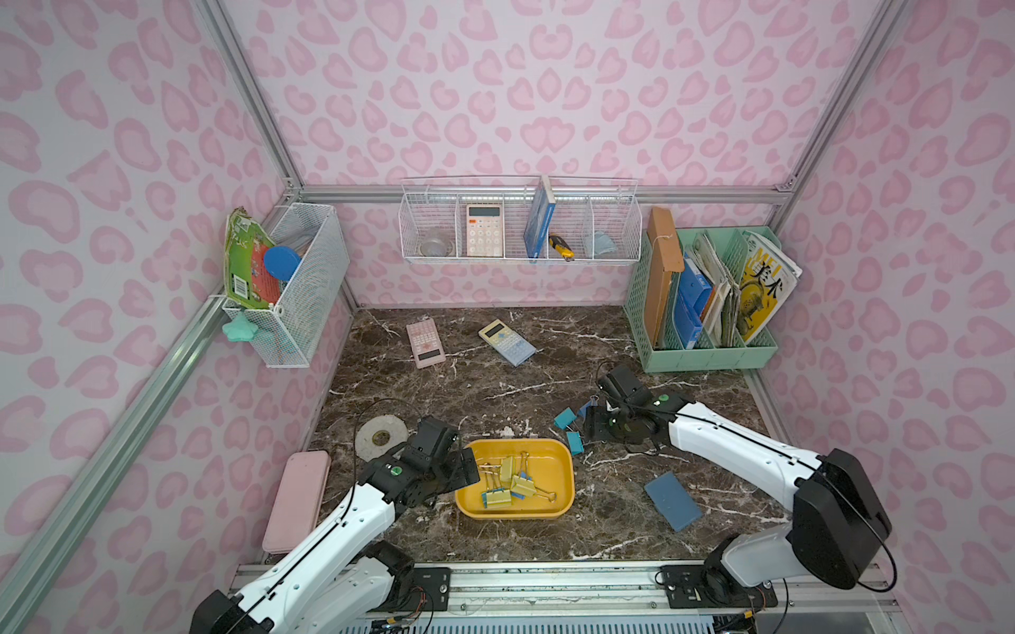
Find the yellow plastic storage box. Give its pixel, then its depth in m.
(515, 483), 0.843 m
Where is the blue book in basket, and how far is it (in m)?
(538, 223), 0.905 m
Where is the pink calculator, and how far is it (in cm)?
(424, 341), 113.1 cm
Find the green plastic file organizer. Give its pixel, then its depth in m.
(697, 299), 0.977 m
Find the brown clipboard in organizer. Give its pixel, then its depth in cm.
(664, 255), 85.6 cm
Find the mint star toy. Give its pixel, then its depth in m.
(239, 329), 0.635 m
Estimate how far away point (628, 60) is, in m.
0.788
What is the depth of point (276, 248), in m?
0.794
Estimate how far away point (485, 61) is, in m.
0.786
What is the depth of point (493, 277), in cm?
120.6
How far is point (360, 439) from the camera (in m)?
0.944
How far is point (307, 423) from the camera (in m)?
1.034
